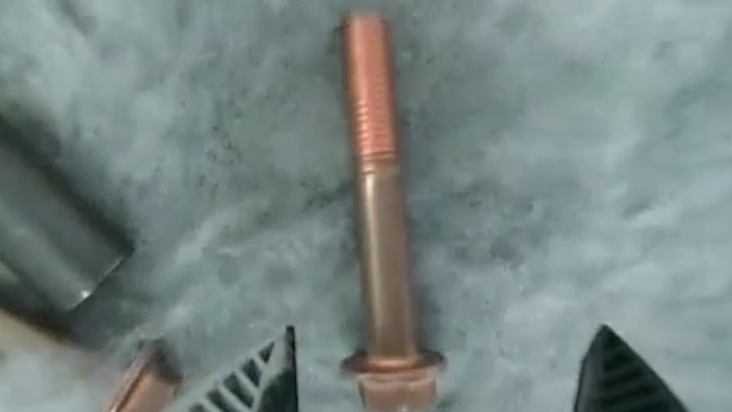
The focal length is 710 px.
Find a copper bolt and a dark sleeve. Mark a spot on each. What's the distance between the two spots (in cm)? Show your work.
Copper bolt: at (379, 206), depth: about 13.1 cm
Dark sleeve: at (19, 206), depth: about 12.6 cm
Difference in the image plane: about 6.3 cm
Depth difference = 13.1 - 12.6 = 0.5 cm
Distance = sqrt(difference in the image plane^2 + depth difference^2) = sqrt(6.3^2 + 0.5^2) = 6.3 cm
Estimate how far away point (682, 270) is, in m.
0.14
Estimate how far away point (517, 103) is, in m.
0.13
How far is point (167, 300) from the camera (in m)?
0.14
